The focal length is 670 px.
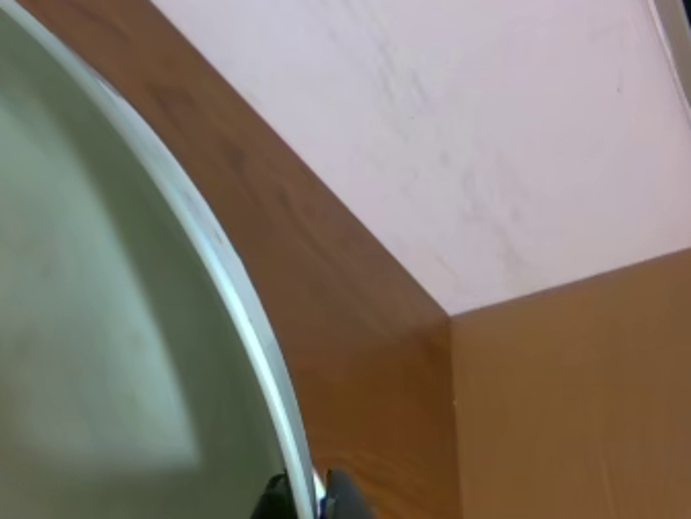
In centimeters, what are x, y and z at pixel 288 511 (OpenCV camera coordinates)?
(-0.7, 3.0, 7.8)

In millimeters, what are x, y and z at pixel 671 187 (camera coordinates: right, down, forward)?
(355, -78, 759)

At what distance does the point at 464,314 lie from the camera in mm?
937

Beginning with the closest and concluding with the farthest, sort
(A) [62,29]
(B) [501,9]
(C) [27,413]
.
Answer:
(C) [27,413]
(A) [62,29]
(B) [501,9]

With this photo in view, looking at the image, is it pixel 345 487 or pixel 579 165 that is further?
pixel 579 165

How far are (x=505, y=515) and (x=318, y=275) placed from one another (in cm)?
34.3

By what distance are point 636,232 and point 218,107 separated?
0.512m

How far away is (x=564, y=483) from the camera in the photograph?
734 mm

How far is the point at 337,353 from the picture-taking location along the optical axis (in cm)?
66.9

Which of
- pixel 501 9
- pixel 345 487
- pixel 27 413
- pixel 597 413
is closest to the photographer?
pixel 345 487

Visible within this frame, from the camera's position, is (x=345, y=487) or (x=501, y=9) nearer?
(x=345, y=487)

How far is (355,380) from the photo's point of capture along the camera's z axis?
2.235 ft

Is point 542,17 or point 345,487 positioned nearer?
point 345,487

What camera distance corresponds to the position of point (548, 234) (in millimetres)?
824

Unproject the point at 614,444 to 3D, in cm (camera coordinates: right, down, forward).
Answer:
(28.7, 19.9, 73.2)

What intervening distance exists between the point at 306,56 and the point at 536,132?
25.0cm

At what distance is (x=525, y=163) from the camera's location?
2.423ft

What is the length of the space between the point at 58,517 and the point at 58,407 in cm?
2.5

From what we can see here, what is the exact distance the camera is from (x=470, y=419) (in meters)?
0.837

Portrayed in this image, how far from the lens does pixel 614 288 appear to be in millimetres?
841

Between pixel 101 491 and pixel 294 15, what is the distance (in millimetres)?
554

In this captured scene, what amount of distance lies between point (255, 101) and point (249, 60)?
0.163 ft

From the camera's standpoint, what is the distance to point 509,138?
2.346 feet
